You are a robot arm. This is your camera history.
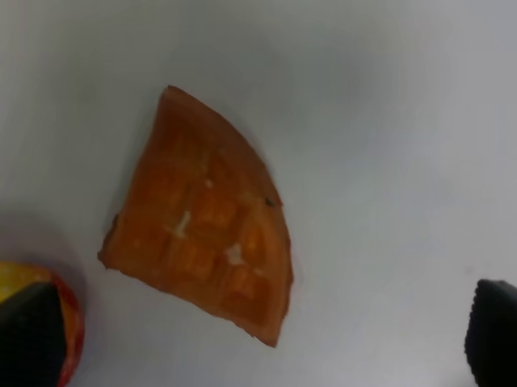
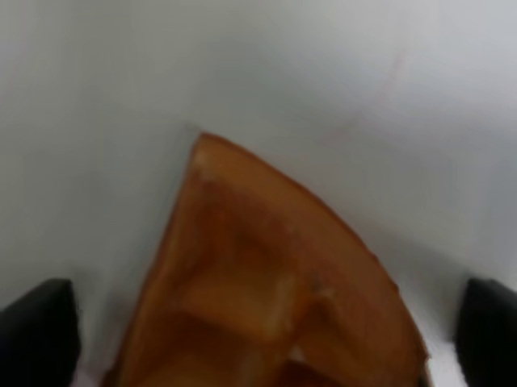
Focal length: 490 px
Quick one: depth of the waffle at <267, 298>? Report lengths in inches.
3.9
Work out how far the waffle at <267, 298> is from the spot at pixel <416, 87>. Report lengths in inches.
2.1
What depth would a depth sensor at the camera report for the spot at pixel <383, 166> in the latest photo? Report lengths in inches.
4.2
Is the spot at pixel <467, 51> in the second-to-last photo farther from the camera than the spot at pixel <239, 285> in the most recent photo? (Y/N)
Y
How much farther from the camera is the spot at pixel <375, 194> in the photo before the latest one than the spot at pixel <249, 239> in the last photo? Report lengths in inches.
4.5
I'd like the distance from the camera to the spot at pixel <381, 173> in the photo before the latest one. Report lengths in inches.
8.5
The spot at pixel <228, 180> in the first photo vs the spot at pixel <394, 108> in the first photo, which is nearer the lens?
spot at pixel <228, 180> in the first photo
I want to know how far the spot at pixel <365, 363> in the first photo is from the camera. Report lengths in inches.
8.5
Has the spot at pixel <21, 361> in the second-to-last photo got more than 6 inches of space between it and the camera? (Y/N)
N
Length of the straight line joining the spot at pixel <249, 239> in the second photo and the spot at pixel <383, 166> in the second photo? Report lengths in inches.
1.3
